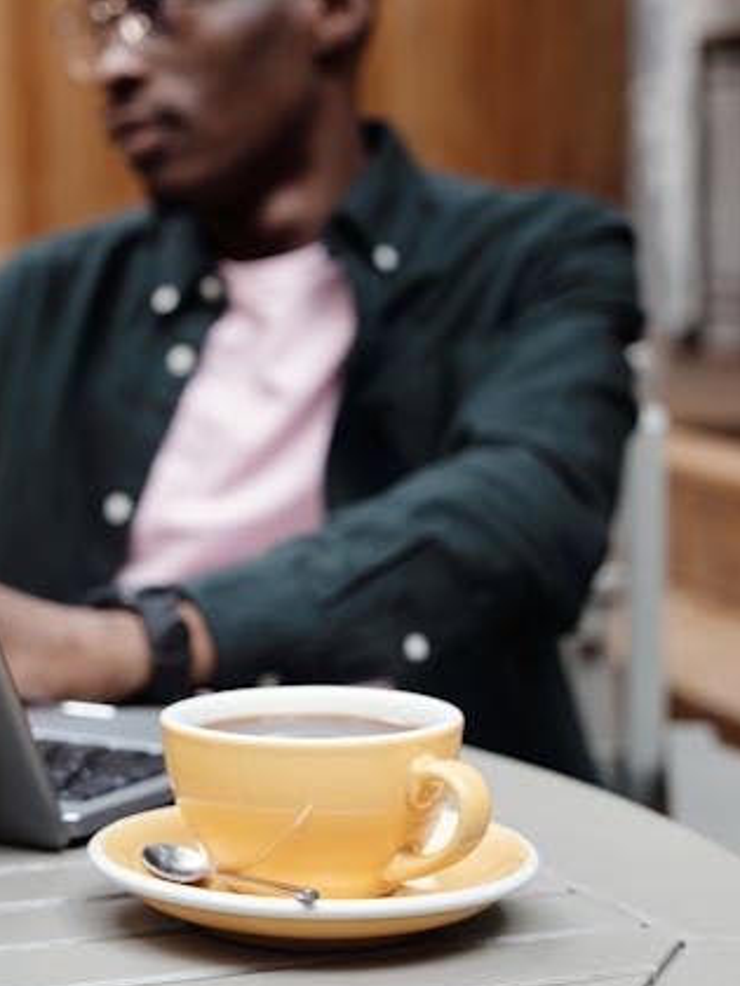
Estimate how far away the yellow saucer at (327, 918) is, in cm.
75.2
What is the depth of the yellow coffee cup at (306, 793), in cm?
76.0
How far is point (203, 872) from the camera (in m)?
0.793
